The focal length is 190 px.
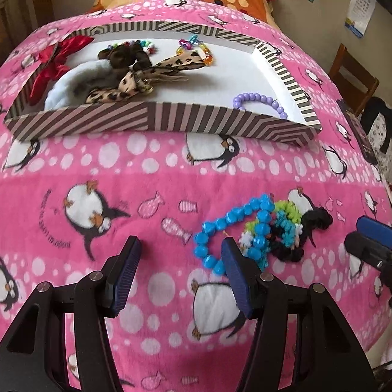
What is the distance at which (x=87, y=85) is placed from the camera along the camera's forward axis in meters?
0.125

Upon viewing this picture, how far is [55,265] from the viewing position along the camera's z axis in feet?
0.327

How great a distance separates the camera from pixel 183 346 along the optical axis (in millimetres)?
100

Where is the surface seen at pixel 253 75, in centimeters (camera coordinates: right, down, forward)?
(9.0, -18.2, 23.0)

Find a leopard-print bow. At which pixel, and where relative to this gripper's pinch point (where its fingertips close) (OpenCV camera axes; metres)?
(134, 81), offset (-0.032, -0.121, -0.017)

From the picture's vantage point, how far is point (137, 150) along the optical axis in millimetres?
146

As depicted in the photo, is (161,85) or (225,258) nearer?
(225,258)

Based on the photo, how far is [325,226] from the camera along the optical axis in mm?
139

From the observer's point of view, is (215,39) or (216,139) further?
(215,39)

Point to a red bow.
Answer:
(56, 58)

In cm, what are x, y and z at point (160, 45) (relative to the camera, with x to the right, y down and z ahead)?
(-4.8, -23.2, 21.5)

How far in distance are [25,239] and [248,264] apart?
162 millimetres

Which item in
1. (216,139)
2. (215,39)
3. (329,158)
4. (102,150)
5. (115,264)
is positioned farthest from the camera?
(215,39)

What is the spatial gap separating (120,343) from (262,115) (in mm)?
209

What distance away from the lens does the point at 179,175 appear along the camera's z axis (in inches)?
5.72

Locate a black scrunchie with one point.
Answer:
(314, 223)

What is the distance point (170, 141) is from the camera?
0.155m

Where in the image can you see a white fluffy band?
(68, 87)

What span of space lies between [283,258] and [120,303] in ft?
0.405

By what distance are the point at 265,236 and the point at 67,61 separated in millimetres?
334

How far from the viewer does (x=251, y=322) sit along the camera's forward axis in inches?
4.53

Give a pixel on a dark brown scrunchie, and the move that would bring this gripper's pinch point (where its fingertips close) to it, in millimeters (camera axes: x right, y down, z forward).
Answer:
(119, 57), offset (-59, -171, 1)

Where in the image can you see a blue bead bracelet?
[230, 229]
